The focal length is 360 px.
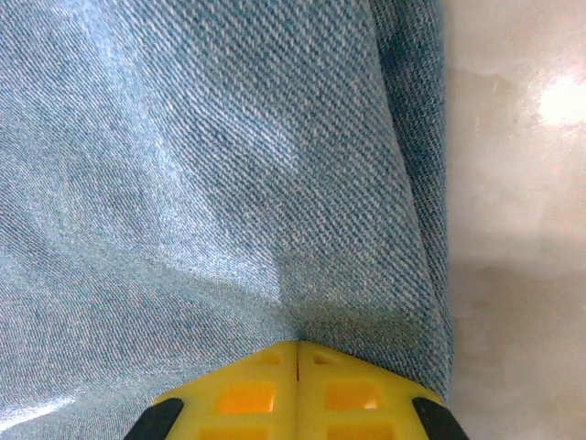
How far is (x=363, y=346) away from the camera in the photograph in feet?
0.26

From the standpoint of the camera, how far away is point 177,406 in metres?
0.06

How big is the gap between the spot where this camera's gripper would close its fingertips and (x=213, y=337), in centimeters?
2.4

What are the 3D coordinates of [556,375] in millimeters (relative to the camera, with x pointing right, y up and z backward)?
(67, -38, -91)

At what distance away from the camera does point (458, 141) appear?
0.274 feet

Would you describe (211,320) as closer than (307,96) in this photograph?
No

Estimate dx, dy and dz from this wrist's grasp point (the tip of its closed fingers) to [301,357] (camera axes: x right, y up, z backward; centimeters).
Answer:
(0.1, 0.6, 1.3)

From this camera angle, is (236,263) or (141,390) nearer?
(236,263)

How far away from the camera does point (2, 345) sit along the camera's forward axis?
0.12 metres

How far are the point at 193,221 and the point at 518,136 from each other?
74mm

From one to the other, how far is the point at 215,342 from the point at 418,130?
0.07 metres

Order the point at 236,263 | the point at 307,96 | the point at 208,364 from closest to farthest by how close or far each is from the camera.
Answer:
the point at 307,96
the point at 236,263
the point at 208,364

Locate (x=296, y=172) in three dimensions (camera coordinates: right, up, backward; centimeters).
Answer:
(0.1, 0.9, -6.6)

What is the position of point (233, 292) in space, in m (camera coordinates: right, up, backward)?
(-0.014, -0.017, -0.087)

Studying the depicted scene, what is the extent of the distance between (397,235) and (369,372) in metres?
0.03

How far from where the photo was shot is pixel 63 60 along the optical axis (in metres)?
0.08

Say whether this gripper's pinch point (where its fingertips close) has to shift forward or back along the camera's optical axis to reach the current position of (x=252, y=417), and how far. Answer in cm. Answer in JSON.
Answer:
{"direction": "back", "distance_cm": 3.5}

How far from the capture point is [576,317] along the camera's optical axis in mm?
85

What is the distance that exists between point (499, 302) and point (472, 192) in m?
0.03

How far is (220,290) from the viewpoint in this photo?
0.09 metres

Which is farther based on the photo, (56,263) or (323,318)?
(56,263)

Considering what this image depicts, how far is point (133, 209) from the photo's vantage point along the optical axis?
0.303ft

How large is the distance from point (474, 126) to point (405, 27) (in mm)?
28

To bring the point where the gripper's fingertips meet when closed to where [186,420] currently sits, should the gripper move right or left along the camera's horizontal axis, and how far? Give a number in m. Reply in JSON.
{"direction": "left", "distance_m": 0.018}

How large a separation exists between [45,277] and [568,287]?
14.6 cm

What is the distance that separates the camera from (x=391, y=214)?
6.6 cm

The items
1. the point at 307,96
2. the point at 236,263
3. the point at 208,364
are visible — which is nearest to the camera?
the point at 307,96
